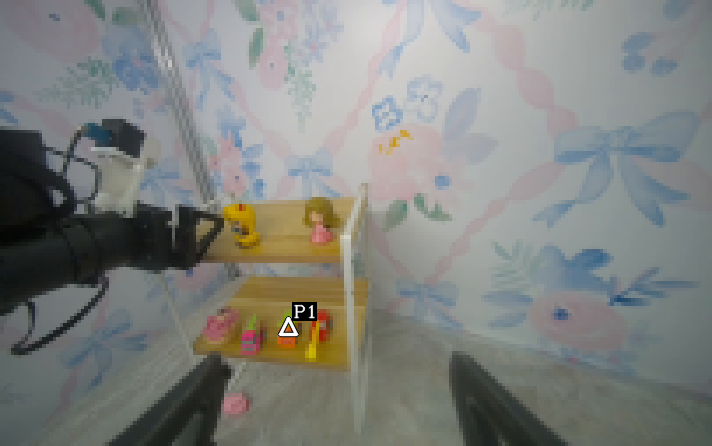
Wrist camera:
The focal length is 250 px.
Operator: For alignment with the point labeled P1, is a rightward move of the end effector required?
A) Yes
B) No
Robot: B
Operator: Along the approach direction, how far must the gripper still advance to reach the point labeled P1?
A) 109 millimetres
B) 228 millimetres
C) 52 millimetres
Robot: B
